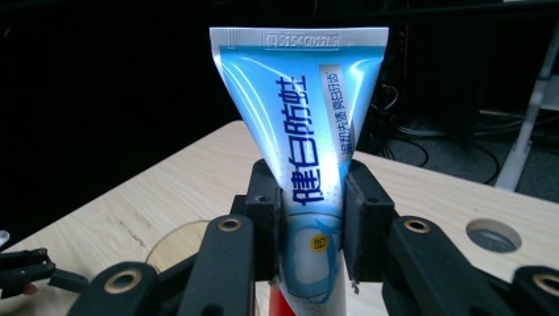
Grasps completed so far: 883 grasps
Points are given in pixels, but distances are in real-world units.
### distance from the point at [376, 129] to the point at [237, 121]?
The Euclidean distance from the point at [376, 129] to the point at [237, 121] measures 1.057m.

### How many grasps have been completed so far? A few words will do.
883 grasps

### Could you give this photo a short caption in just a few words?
Gripper holding a blue toothpaste tube

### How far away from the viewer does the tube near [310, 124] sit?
Relative to the camera, the tube near [310, 124] sits at a depth of 0.084m.

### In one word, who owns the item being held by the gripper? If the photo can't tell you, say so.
Unknown

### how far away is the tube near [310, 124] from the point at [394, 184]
Taking depth into account, the point at [394, 184] and the tube near [310, 124] are 0.357m apart.

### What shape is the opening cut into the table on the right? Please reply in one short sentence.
The opening in the table is round.

